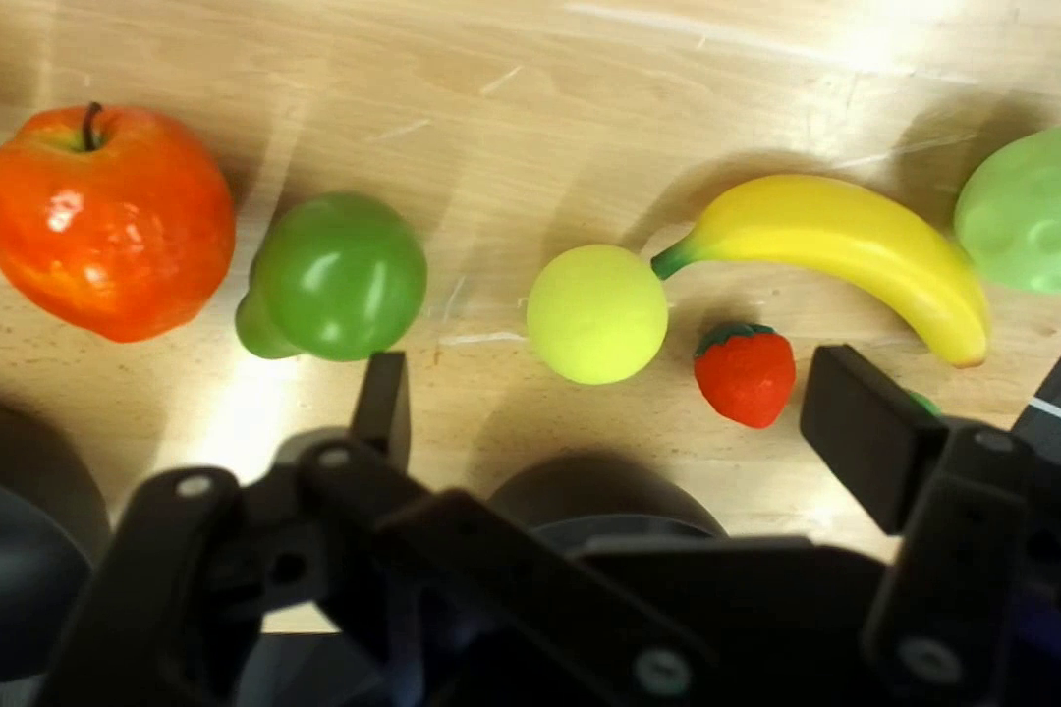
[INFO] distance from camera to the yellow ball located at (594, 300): 28.5 centimetres
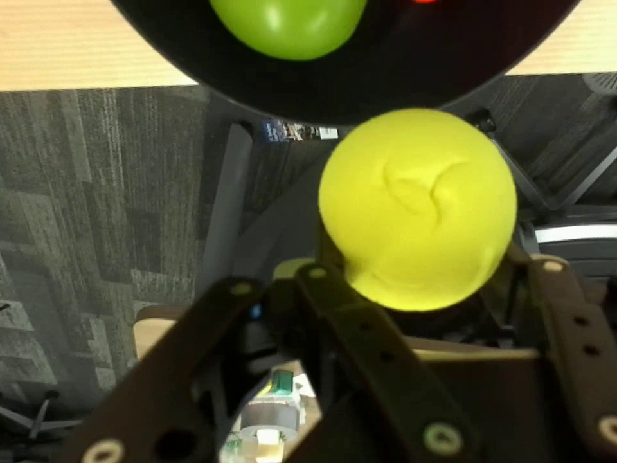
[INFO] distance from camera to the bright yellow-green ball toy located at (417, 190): 14.2 centimetres
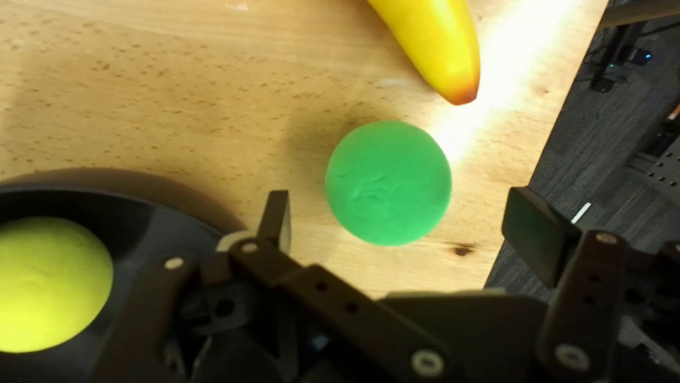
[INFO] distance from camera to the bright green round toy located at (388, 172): 16.4 centimetres
